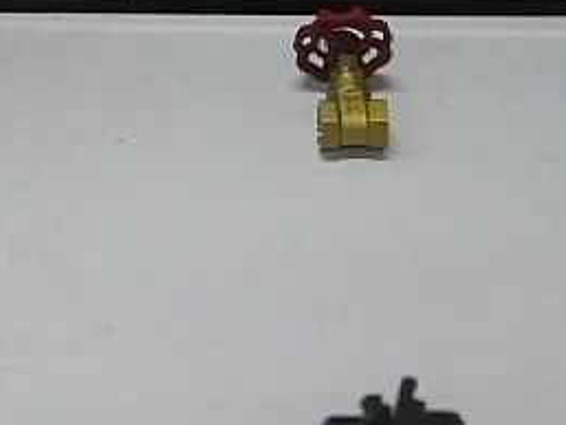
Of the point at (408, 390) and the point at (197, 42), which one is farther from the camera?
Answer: The point at (197, 42)
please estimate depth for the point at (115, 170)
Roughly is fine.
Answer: 21 inches
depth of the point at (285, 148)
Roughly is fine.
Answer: 21 inches
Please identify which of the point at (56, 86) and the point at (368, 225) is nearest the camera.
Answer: The point at (368, 225)
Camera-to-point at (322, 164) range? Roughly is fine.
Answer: 21 inches
